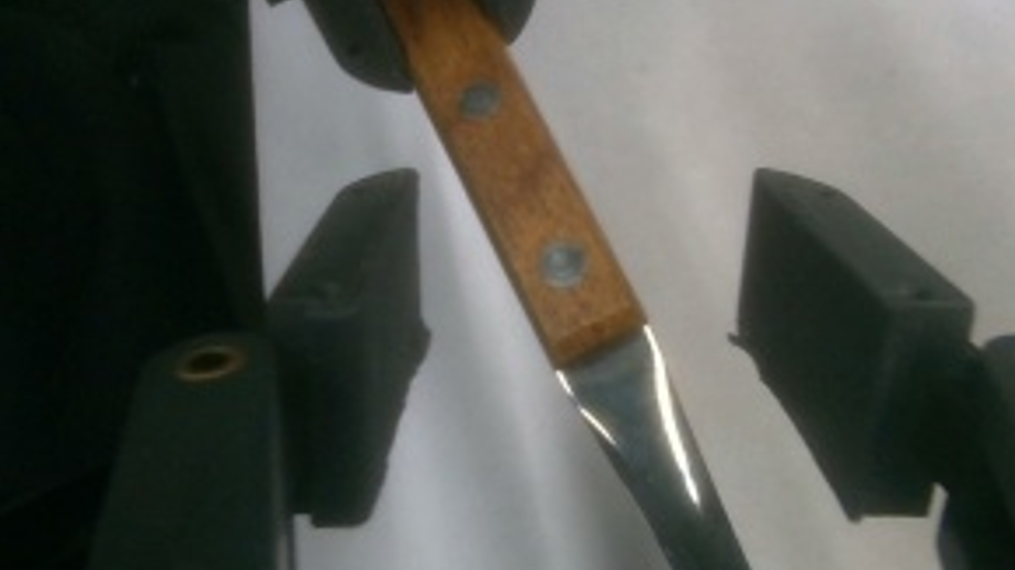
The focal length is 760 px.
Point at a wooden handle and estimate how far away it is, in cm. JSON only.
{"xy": [572, 288], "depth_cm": 9.1}
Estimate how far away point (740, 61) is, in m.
0.17
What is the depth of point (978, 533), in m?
0.06
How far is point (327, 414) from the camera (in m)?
0.07
